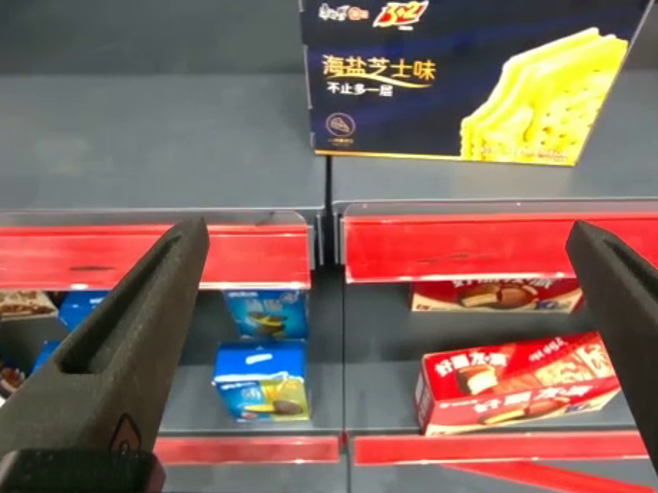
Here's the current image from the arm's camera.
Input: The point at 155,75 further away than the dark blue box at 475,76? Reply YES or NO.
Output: YES
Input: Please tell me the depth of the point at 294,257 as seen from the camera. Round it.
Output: 27 cm
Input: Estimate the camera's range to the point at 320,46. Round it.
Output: 23 cm
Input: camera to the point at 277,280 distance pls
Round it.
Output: 27 cm
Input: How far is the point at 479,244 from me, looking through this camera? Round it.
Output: 26 cm
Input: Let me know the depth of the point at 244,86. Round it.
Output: 34 cm
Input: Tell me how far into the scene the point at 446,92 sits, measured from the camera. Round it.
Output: 24 cm
